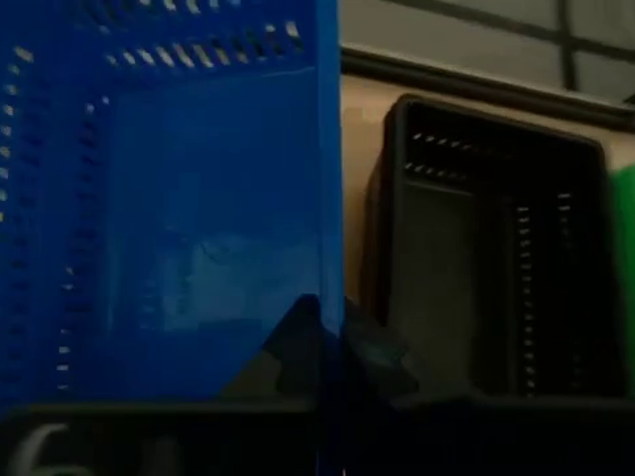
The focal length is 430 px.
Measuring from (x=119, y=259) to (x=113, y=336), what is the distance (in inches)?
1.23

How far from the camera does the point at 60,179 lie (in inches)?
6.38

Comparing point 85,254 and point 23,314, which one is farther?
point 85,254

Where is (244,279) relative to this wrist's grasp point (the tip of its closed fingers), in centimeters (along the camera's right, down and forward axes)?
(-3.1, -0.4, 5.5)

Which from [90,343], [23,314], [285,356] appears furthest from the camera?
[90,343]

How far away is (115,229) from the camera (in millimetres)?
175

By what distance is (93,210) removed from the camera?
0.569ft

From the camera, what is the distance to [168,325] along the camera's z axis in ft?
0.534

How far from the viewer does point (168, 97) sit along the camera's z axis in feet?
0.617

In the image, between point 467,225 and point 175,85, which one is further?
point 467,225

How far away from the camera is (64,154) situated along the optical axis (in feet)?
0.542

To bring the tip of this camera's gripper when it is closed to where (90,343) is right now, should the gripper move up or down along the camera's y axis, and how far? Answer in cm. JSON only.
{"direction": "down", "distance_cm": 2.2}

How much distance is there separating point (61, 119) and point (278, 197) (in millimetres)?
94

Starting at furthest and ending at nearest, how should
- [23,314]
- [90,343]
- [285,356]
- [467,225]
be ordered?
[467,225] → [90,343] → [23,314] → [285,356]

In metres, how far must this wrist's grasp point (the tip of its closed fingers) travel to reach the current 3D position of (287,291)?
0.053

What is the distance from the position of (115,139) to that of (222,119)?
5.0 cm

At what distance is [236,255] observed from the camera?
0.167 m

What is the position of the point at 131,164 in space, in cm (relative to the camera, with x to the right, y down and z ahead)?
(-8.1, -3.2, 18.2)

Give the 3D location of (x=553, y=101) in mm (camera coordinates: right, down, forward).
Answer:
(266, -155, 504)

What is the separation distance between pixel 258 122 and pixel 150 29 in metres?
0.058

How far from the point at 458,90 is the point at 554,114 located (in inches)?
4.93

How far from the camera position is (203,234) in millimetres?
171

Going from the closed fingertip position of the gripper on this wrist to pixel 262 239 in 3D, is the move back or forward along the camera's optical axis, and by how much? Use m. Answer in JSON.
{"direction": "forward", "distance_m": 0.058}

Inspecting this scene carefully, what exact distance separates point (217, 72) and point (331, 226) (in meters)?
0.122

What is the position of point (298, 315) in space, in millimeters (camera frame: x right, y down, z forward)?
(-4, 16, 90)

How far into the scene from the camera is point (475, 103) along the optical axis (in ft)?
1.602

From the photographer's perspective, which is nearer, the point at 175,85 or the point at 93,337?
the point at 93,337
